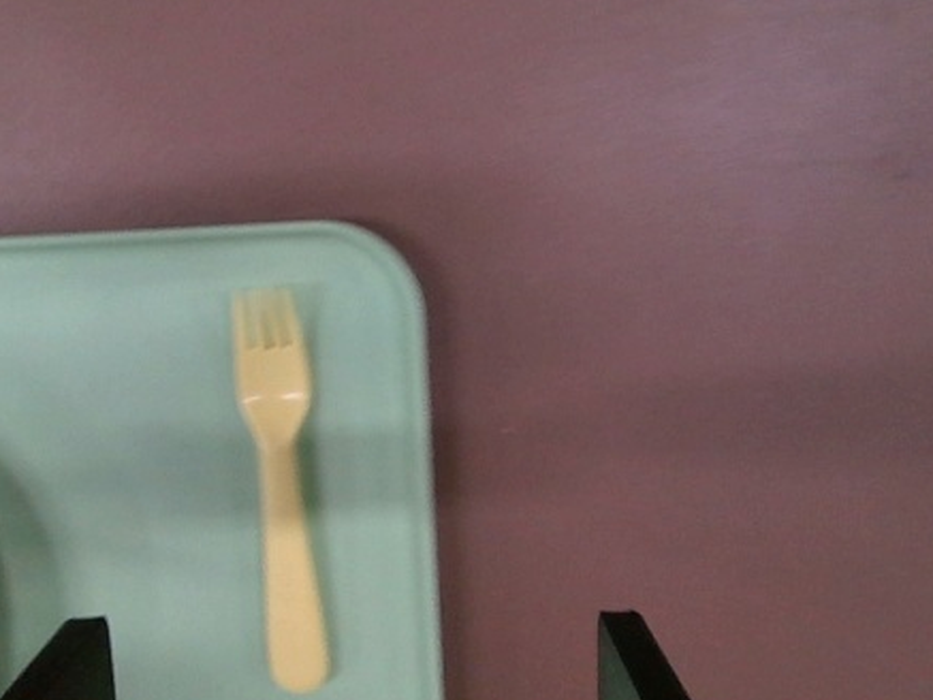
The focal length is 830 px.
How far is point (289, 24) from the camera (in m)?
0.278
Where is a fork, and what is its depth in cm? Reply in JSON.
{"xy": [270, 344], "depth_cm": 29.4}
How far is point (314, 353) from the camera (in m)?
0.295
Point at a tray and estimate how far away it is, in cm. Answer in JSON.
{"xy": [48, 374], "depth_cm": 30.6}
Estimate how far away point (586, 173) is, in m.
0.278
